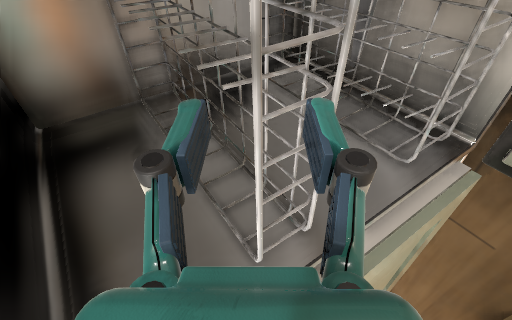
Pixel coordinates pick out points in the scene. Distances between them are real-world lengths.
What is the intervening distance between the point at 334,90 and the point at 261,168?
0.273 ft

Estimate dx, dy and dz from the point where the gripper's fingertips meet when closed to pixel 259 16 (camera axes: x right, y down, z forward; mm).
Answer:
(2, -58, -2)

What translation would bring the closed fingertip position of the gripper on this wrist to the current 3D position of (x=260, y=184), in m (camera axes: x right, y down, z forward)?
(0.004, 0.034, 0.083)

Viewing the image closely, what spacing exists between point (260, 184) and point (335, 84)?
0.10 metres

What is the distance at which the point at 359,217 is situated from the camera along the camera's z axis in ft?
0.30

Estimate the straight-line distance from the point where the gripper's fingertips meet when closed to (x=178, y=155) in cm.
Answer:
4.4

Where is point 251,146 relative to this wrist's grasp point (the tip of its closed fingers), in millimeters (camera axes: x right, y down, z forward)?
(-8, -11, 364)

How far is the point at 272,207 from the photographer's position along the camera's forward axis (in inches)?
15.59

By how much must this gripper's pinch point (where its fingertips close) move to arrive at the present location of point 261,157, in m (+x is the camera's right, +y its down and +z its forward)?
(0.004, 0.012, 0.064)

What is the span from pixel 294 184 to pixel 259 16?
15.8 centimetres

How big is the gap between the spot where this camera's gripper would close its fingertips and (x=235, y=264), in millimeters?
246

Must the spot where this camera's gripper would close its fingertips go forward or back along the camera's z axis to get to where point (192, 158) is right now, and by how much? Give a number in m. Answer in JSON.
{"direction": "back", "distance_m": 0.020}

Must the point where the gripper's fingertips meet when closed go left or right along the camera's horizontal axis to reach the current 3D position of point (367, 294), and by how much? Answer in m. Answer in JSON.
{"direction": "right", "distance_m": 0.023}

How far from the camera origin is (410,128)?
1.704 ft

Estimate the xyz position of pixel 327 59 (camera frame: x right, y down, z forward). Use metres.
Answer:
(0.188, -0.264, 0.702)

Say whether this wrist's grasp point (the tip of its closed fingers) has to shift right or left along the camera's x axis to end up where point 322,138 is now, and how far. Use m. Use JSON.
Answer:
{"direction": "right", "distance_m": 0.028}

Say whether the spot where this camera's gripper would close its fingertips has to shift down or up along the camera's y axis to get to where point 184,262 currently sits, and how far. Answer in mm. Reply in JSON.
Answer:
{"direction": "down", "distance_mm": 48}

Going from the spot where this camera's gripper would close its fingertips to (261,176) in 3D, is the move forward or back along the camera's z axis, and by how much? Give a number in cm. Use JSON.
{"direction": "forward", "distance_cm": 7.8}

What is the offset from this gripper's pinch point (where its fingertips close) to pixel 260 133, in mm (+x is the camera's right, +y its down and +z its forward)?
(3, -4, 48)

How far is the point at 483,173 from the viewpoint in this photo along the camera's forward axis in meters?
0.62
